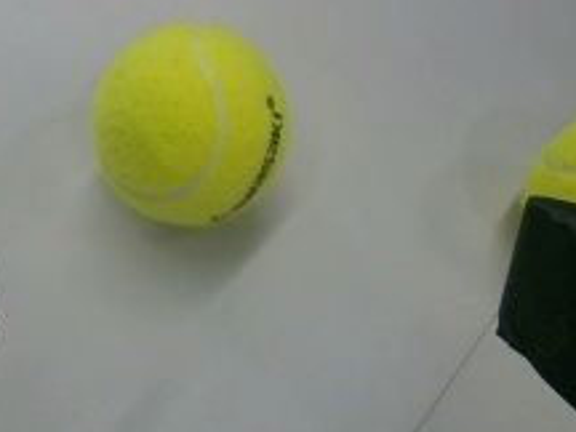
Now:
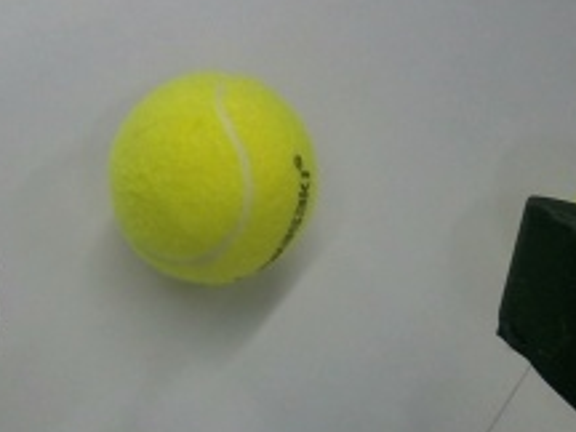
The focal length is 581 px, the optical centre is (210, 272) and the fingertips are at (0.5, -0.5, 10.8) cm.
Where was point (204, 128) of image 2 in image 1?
[181, 65]
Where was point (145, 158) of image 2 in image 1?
[126, 95]
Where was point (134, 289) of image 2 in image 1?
[120, 235]
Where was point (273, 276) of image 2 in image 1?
[250, 219]
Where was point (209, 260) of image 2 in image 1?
[186, 192]
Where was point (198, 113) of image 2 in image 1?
[176, 52]
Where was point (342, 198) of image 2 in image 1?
[318, 155]
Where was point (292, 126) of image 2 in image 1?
[265, 70]
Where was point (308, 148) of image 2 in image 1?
[280, 93]
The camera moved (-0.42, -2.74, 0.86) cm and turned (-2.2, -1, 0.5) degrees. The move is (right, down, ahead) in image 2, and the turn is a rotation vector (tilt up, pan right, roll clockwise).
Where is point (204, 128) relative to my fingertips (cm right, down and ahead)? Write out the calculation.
Same point in image 1: (181, 65)
Lens distortion: small
Without the rotation = (181, 65) rotated by (2.2, 1, -0.5) degrees = (189, 40)
Shift in y = 40 - 128 = -88 px
Pixels from centre = 40 - 272 = -232 px
Depth = (focal length · move down - pixels from centre · move ahead) / shift = (581 · (-2.74) - (-232) · 0.86) / (-88) = (-1591.94 - (-199.52)) / (-88) = -1392.42 / (-88) = 15.8 cm
Right of the camera = (x - centre x) · depth / focal length = (204 - 210) · 15.8 / 581 = -0.2 cm
Down from the camera = (y - centre y) · depth / focal length = (128 - 272) · 15.8 / 581 = -3.9 cm
Offset = (right, down, depth) - fingertips = (-0.2, -3.9, 15.8) - (0.5, -0.5, 10.8) = (-0.7, -3.4, 5.0) cm
Between the fingers? no
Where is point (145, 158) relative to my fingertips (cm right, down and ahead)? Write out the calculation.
Same point in image 1: (126, 95)
Lens distortion: small
Without the rotation = (126, 95) rotated by (2.2, 1, -0.5) degrees = (134, 71)
Shift in y = 71 - 158 = -87 px
Pixels from centre = 71 - 272 = -201 px
Depth = (focal length · move down - pixels from centre · move ahead) / shift = (581 · (-2.74) - (-201) · 0.86) / (-87) = (-1591.94 - (-172.86)) / (-87) = -1419.08 / (-87) = 16.3 cm
Right of the camera = (x - centre x) · depth / focal length = (145 - 210) · 16.3 / 581 = -1.8 cm
Down from the camera = (y - centre y) · depth / focal length = (158 - 272) · 16.3 / 581 = -3.2 cm
Offset = (right, down, depth) - fingertips = (-1.8, -3.2, 16.3) - (0.5, -0.5, 10.8) = (-2.3, -2.7, 5.5) cm
Between the fingers? no
